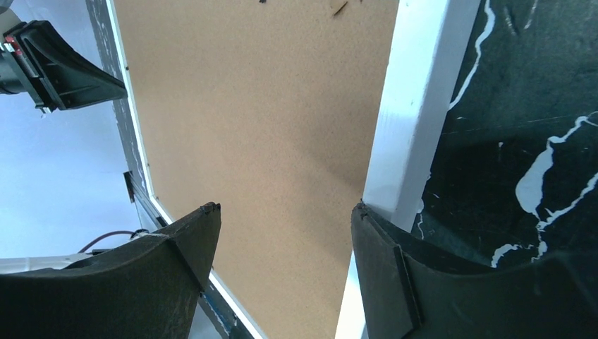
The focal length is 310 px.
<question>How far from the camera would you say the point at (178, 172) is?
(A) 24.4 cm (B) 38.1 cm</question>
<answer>B</answer>
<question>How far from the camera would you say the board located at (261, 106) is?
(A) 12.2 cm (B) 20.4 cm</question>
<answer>B</answer>
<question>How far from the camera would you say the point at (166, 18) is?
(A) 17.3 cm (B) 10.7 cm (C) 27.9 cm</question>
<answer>C</answer>
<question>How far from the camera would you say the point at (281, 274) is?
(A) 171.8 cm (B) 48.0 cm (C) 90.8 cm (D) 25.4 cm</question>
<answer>D</answer>
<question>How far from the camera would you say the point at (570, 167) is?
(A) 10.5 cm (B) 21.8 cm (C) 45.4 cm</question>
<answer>A</answer>
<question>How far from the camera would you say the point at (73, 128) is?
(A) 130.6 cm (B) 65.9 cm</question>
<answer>B</answer>
